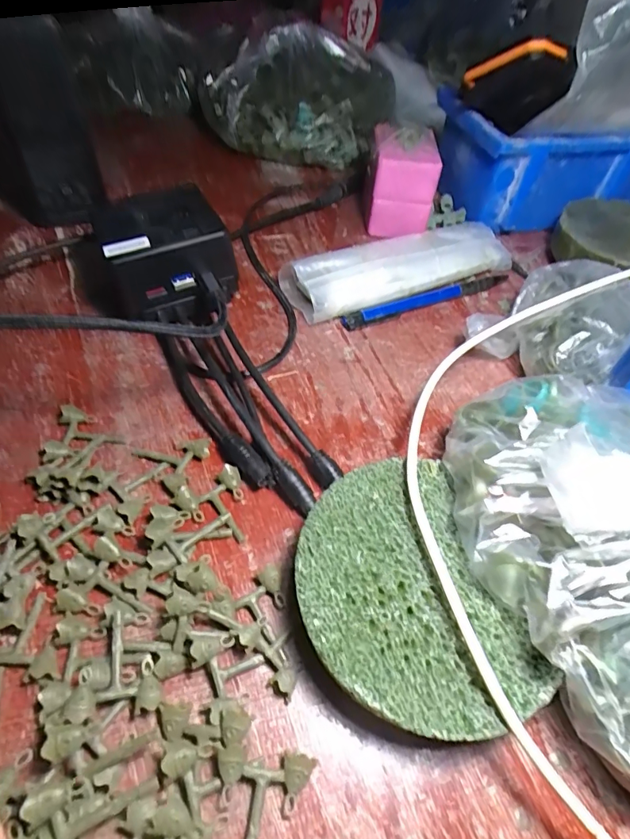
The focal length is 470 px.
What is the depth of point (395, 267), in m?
0.329
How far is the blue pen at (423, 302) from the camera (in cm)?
33.8
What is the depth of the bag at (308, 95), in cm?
44.4
